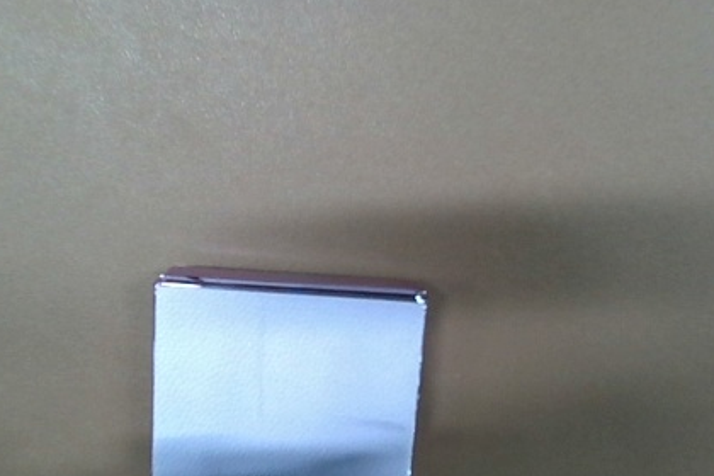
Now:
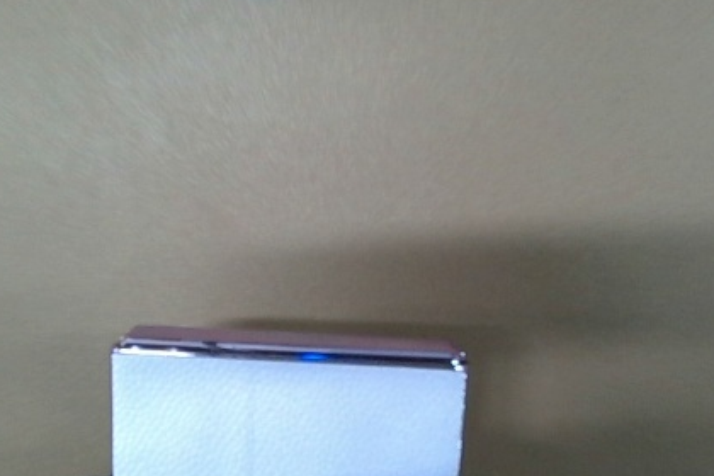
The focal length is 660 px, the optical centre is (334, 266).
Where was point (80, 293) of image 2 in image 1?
[59, 207]
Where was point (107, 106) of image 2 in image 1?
[81, 22]
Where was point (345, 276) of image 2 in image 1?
[315, 189]
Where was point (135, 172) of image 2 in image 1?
[110, 88]
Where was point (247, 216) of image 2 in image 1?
[220, 131]
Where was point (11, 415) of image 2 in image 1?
out of view
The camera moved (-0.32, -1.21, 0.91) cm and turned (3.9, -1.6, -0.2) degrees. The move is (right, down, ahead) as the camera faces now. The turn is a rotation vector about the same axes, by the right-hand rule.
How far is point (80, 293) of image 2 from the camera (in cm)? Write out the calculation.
Same point in image 1: (59, 207)
Lens distortion: small
With the camera's turn undone = (59, 207) rotated by (-3.9, 1.6, 0.2) degrees = (82, 252)
Disparity in y = 252 - 293 = -41 px
Pixels from centre = 252 - 266 = -14 px
Depth = (focal length * move down - pixels from centre * move ahead) / disparity = (660 * (-1.21) - (-14) * 0.91) / (-41) = (-798.6 - (-12.74)) / (-41) = -785.86 / (-41) = 19.2 cm
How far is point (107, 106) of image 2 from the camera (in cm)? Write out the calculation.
Same point in image 1: (81, 22)
Lens distortion: small
With the camera's turn undone = (81, 22) rotated by (-3.9, 1.6, 0.2) degrees = (108, 73)
Disparity in y = 73 - 106 = -33 px
Pixels from centre = 73 - 266 = -193 px
Depth = (focal length * move down - pixels from centre * move ahead) / disparity = (660 * (-1.21) - (-193) * 0.91) / (-33) = (-798.6 - (-175.63)) / (-33) = -622.97 / (-33) = 18.9 cm
